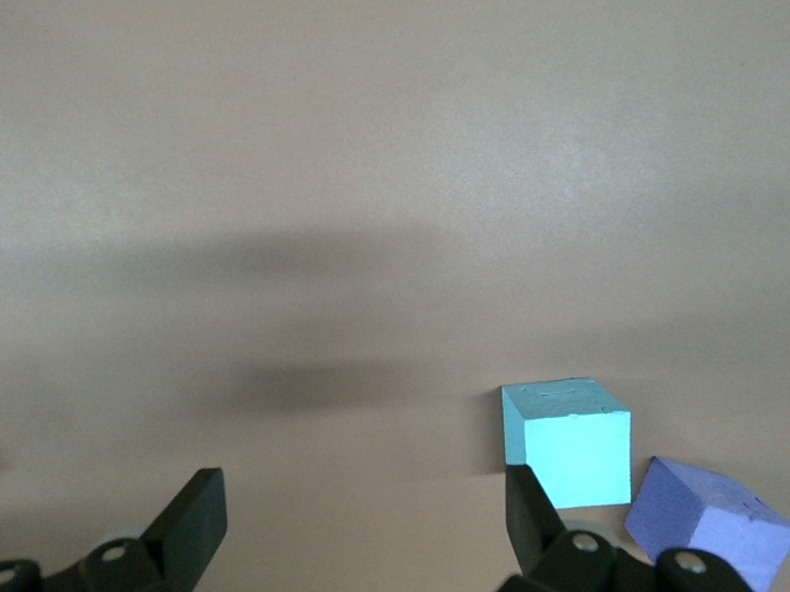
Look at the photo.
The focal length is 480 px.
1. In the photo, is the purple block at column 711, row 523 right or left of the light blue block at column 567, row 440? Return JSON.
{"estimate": "right"}
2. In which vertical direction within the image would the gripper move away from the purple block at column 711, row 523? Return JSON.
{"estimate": "up"}
